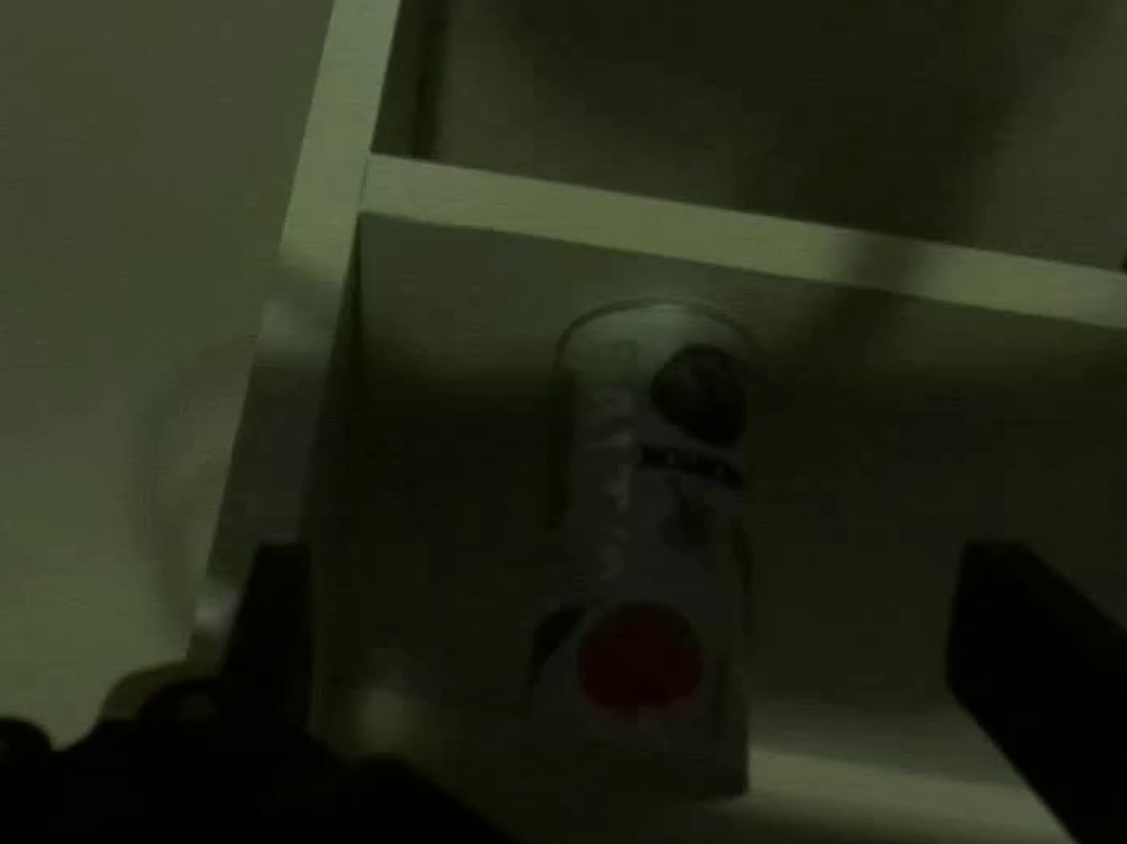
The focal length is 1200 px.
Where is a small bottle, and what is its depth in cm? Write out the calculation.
Pixel: (656, 524)
Opposite edges: (557, 549), (744, 551)
Span in the image = sqrt((744 - 557)^2 + (551 - 549)^2) = 187 px
Physical span: about 3.5 cm
Depth = focal length * physical span / span in the image = 1200 * 3.5 / 187 = 22.5 cm
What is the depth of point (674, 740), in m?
0.208
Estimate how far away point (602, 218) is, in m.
0.235
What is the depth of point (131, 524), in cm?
60.0
